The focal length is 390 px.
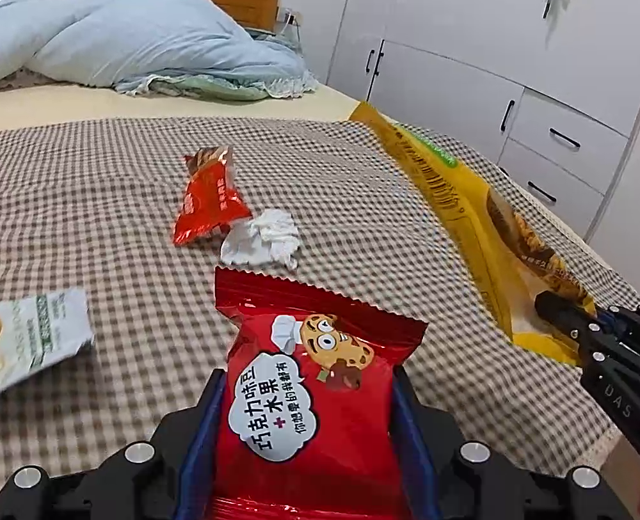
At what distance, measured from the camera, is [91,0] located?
902mm

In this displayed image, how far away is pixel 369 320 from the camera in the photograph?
12.0 centimetres

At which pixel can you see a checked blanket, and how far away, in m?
(23, 209), 0.363 m

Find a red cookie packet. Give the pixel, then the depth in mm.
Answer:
(311, 414), 92 mm

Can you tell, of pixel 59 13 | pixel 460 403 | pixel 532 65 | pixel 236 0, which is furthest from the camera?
pixel 236 0

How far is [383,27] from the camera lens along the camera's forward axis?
1.721 m

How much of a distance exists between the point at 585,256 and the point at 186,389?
71.1 cm

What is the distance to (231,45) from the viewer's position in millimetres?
985

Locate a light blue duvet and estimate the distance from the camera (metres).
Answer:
(119, 43), 0.875 metres

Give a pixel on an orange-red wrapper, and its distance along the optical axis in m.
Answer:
[208,199], 0.389 m

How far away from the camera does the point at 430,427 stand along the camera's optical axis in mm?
84

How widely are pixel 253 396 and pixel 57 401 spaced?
19.2 centimetres

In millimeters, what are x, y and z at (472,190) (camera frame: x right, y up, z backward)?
(76, 35, -184)

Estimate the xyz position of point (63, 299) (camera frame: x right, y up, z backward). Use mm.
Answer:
(-201, -28, -261)

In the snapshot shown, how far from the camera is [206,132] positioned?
705 mm

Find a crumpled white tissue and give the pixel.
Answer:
(263,244)

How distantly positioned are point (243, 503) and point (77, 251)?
34.4 cm

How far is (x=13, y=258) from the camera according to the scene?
29.7cm

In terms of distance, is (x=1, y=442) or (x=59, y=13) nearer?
(x=1, y=442)

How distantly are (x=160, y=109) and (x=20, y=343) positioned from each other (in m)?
0.742

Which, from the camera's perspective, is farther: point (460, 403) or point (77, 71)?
point (77, 71)

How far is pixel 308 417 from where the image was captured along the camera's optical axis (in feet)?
0.301
